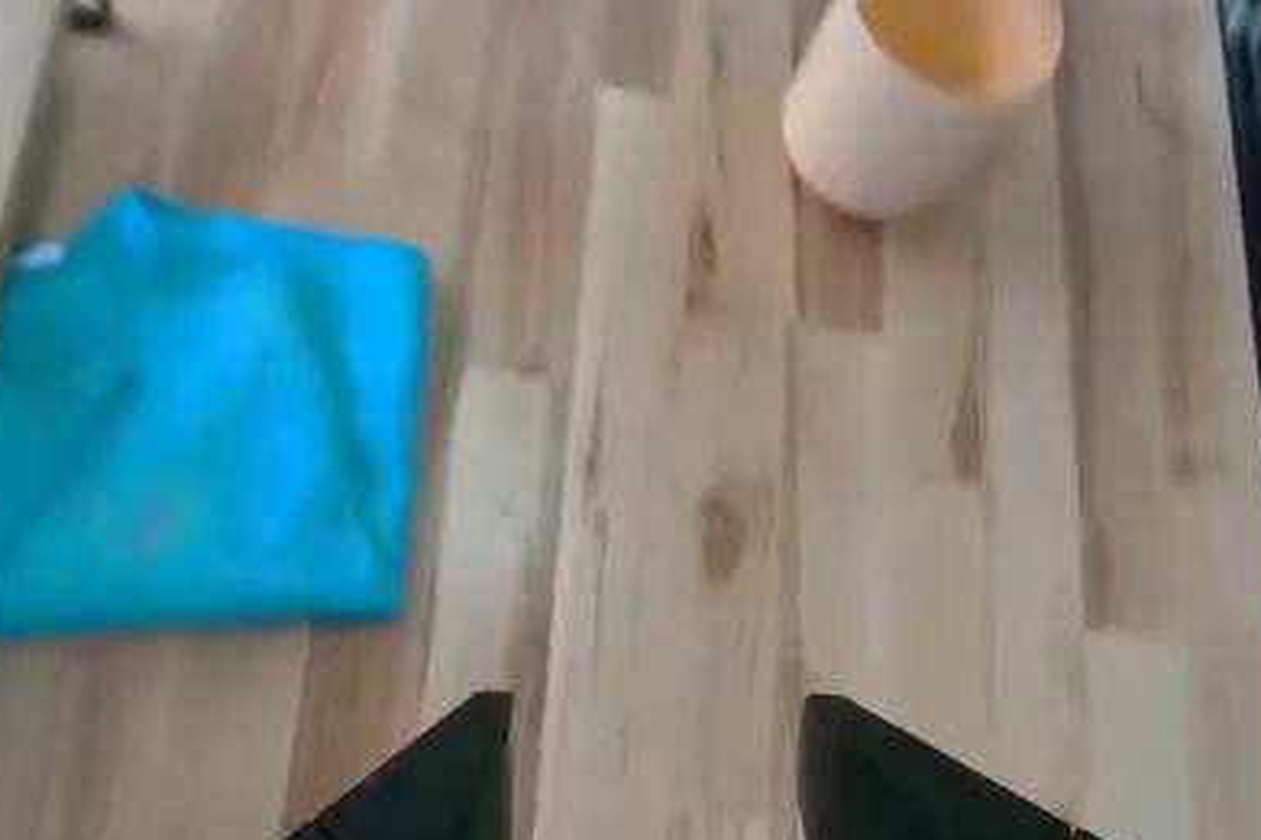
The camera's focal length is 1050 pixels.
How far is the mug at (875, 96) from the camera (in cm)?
42.5
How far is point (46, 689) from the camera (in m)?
0.361
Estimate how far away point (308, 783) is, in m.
0.369
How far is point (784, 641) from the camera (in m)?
0.416
